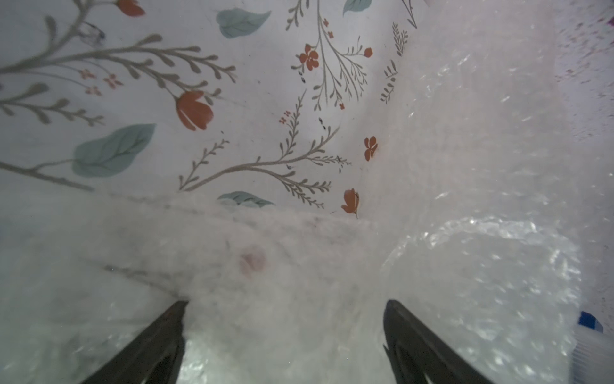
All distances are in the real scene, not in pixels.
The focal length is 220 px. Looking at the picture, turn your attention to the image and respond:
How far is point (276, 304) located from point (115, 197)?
85mm

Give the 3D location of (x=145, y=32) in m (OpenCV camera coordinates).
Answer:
(-0.066, -0.062, 0.083)

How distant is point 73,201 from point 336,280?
0.128 m

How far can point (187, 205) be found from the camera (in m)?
0.092

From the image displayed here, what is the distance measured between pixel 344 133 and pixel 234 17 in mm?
83

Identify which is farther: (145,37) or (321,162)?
(321,162)

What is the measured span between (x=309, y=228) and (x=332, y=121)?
0.063 metres

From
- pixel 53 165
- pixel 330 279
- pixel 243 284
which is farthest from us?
pixel 330 279

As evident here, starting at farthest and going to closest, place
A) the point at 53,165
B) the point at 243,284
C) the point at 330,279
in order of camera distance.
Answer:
1. the point at 330,279
2. the point at 243,284
3. the point at 53,165

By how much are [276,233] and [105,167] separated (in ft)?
0.253

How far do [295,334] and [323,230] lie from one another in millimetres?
55

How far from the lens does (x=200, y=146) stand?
9.5 cm

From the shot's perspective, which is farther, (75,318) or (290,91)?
(290,91)

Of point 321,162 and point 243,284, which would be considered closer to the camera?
point 243,284

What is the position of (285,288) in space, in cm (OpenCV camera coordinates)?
(-1.2, 4.8, 11.4)

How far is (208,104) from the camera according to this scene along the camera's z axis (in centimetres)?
9.7

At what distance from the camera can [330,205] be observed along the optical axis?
13.4 cm

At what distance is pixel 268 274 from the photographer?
110mm

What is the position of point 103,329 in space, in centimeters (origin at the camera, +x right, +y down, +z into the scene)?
(-7.6, 4.8, 7.5)

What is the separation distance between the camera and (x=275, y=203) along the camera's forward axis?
0.376 feet

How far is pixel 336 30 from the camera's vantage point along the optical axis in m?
0.136

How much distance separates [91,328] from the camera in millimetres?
73

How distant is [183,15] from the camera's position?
90 millimetres
